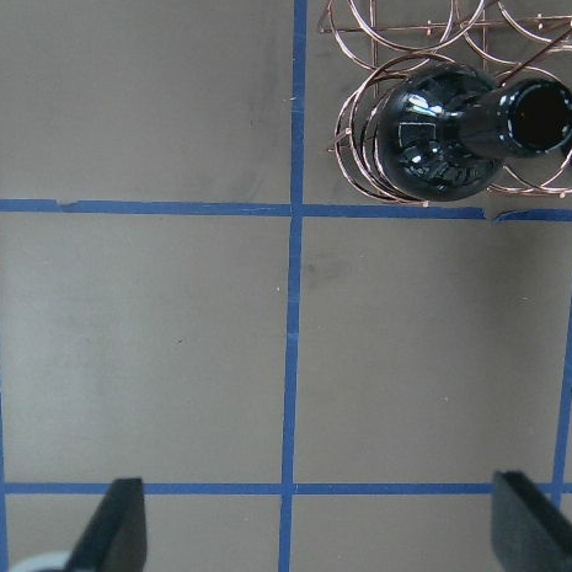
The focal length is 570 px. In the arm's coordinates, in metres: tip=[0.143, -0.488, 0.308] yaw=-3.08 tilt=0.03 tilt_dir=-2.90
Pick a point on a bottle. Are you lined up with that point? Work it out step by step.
Bottle: at (448, 128)
Going straight down, the gripper lands at: (277, 314)
Error right in the picture ≈ 0.076 m
Error up in the picture ≈ 0.118 m
Picture right, in the arm's axes = (cos(yaw), sin(yaw)) = (cos(-3.08), sin(-3.08)) = (-0.998, -0.062)
Picture up, in the arm's axes = (-sin(yaw), cos(yaw)) = (0.062, -0.998)
Move = error right × picture right + error up × picture up = 0.076 × (-0.998, -0.062) + 0.118 × (0.062, -0.998) = (-0.069, -0.122) m
Goal = tip + move = (0.143, -0.488) + (-0.069, -0.122) = (0.074, -0.610) m
Length of the move = √((-0.069)² + (-0.122)²) = 0.140 m
Lined up (within 0.02 m)? 0.140 ≥ 0.02, so no
